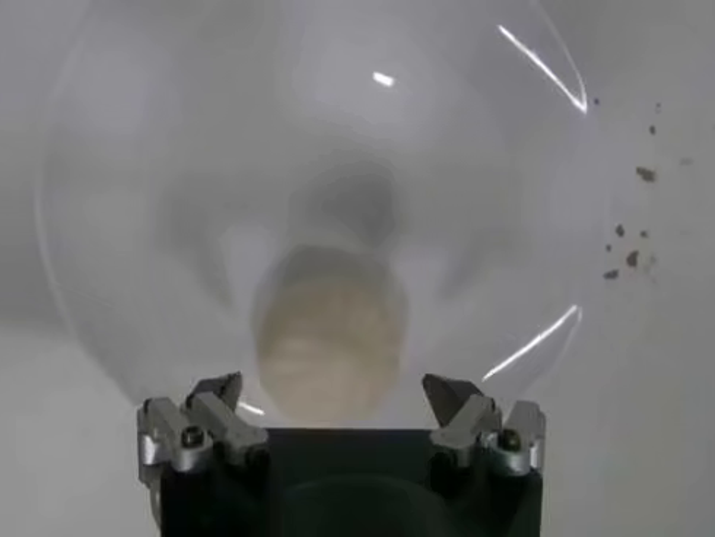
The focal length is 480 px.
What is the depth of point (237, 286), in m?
0.278
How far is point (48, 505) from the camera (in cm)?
26.2
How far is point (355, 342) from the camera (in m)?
0.276
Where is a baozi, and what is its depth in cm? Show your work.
Pixel: (329, 334)
Edges: (259, 351), (399, 351)
Size in pixels = 399 - 259 = 140 px
Physical size ≈ 8.4 cm
Depth = focal length · physical size / size in pixels = 480 · 8.4 / 140 = 28.8 cm
